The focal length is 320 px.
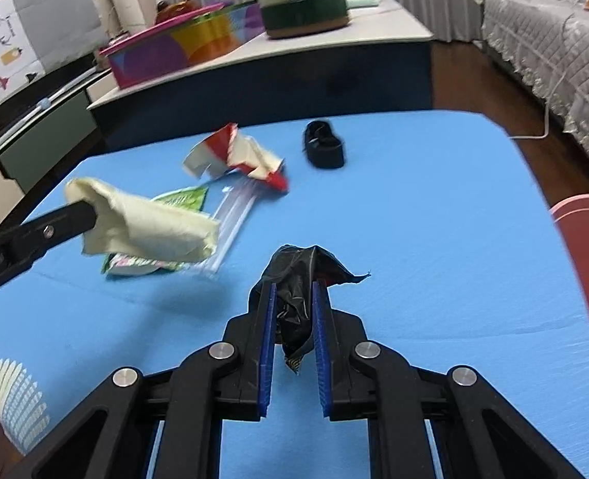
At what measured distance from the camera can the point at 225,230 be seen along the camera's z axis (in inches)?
10.87

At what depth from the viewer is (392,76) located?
34.1cm

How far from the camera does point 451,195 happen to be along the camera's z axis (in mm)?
249

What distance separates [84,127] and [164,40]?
121.8cm

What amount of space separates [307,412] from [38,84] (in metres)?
1.737

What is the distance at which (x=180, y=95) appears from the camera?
1.384 feet

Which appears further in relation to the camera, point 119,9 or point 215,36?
point 119,9

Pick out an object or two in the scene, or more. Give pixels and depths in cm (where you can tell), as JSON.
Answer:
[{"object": "black plastic scrap", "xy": [299, 284], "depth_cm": 12.3}, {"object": "clear sleeve", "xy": [237, 207]}]

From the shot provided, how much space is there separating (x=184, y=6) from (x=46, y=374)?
2.062ft

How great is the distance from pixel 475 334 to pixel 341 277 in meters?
0.100

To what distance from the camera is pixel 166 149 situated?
44.8cm

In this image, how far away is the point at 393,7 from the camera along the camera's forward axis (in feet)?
1.837

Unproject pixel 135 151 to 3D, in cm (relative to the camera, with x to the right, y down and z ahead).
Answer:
(-27.9, -14.9, 48.6)

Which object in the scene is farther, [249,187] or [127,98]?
[127,98]

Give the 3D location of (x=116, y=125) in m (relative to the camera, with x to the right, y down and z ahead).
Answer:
(-0.329, -0.204, 0.487)

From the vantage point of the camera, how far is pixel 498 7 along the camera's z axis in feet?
2.910

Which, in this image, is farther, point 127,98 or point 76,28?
point 76,28

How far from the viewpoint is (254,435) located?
153mm
